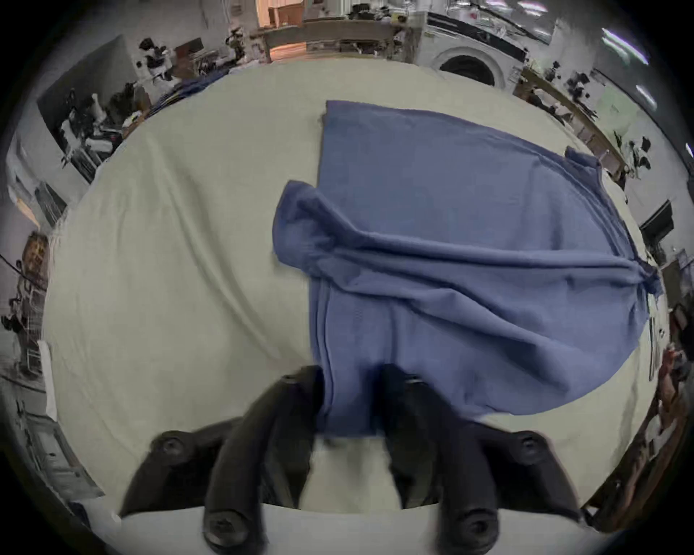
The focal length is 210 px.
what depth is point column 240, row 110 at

21 cm

